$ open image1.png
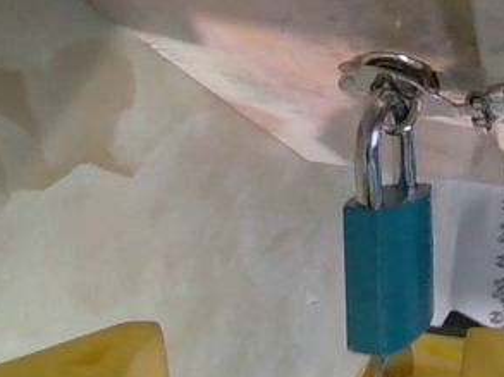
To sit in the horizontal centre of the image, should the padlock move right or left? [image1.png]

Left

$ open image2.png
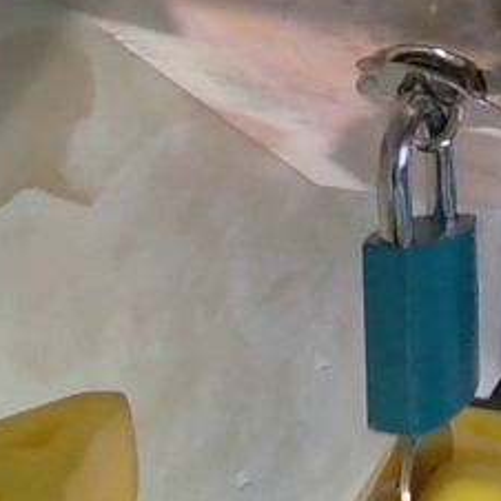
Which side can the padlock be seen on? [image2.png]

Right

